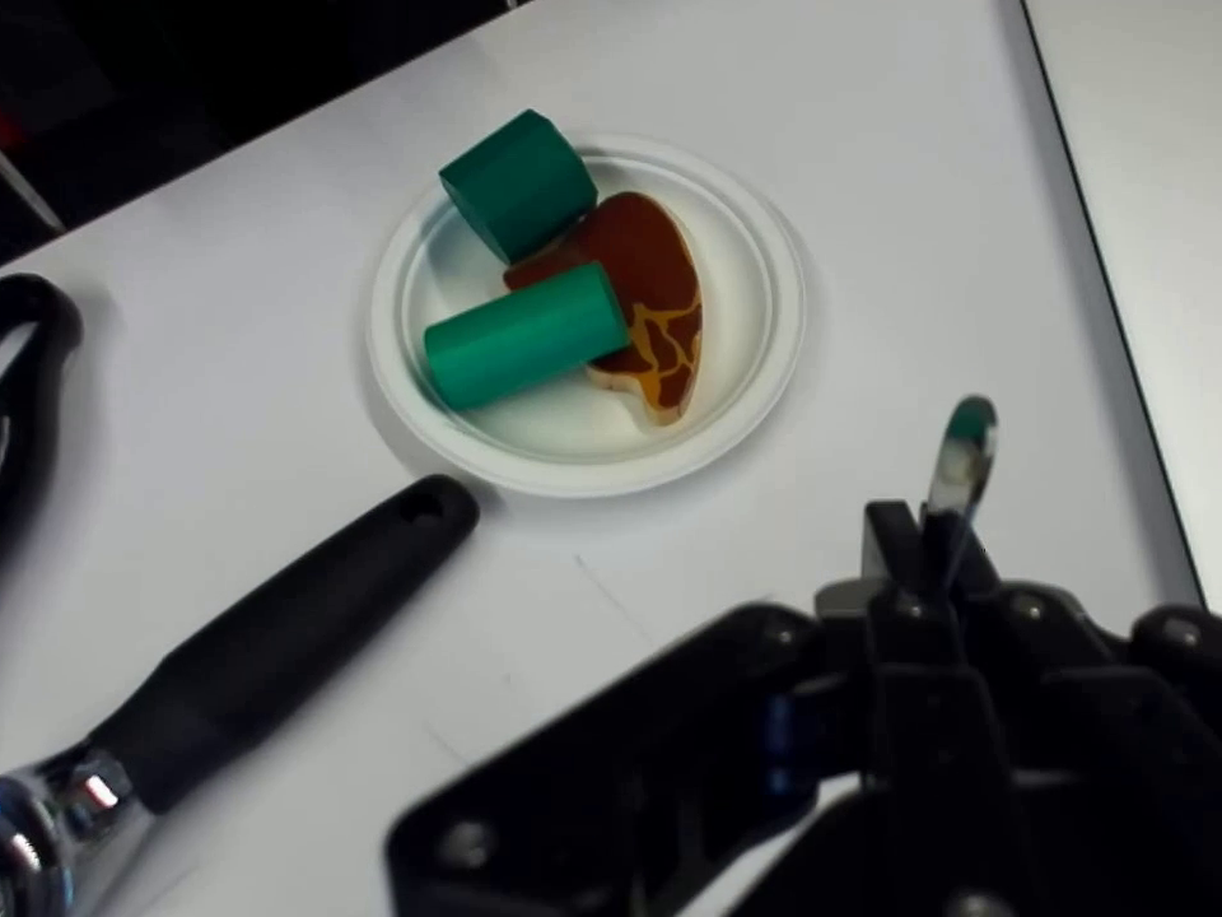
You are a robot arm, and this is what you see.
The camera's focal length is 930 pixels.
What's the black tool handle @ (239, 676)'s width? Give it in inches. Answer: 1.3
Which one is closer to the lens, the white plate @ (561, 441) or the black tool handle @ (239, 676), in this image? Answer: black tool handle
